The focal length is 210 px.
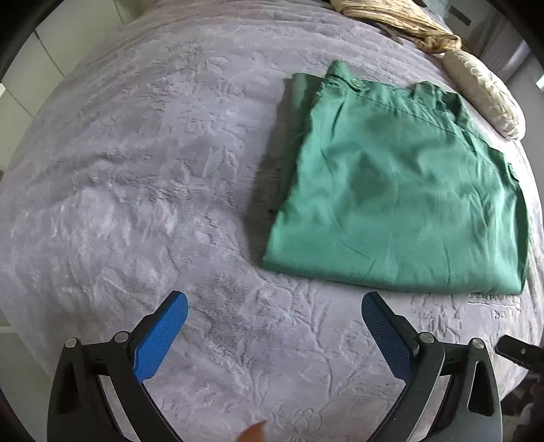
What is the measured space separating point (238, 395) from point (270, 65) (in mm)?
436

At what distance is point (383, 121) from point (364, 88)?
68 mm

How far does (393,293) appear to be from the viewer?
0.185 m

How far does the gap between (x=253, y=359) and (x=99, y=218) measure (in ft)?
0.773

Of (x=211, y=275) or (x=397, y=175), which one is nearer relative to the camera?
(x=211, y=275)

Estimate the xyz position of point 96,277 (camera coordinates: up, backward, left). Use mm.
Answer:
(-53, -172, 203)

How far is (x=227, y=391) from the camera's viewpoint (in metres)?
0.155

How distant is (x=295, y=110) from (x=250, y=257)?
0.183m

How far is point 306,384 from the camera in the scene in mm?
161

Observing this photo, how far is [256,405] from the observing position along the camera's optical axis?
152 millimetres

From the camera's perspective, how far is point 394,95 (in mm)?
243

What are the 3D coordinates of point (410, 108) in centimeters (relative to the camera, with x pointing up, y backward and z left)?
(19.6, -23.9, -22.0)

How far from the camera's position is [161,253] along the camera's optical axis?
185 mm

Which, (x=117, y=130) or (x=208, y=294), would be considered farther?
(x=117, y=130)

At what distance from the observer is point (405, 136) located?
23.0cm

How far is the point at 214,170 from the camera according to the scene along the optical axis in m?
0.213

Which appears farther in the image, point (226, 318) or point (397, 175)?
point (397, 175)

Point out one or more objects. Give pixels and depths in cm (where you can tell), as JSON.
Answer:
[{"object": "green garment", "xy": [397, 201], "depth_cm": 20.9}, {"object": "beige crumpled cloth", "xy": [401, 20]}, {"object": "grey plush bedspread", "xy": [142, 163], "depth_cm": 20.9}, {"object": "pale pillow", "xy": [482, 91]}]
